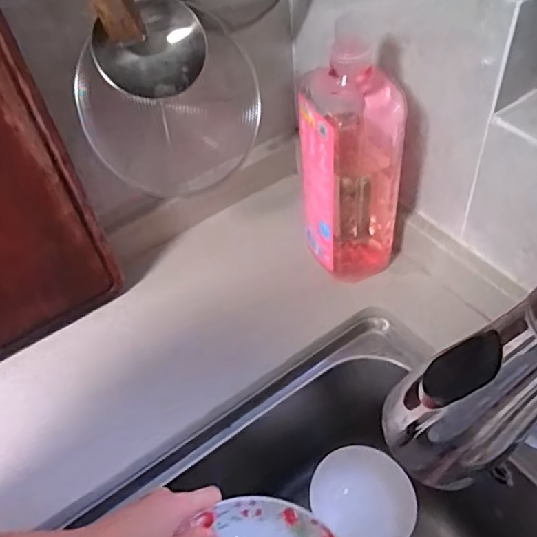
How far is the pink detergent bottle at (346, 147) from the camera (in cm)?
54.3
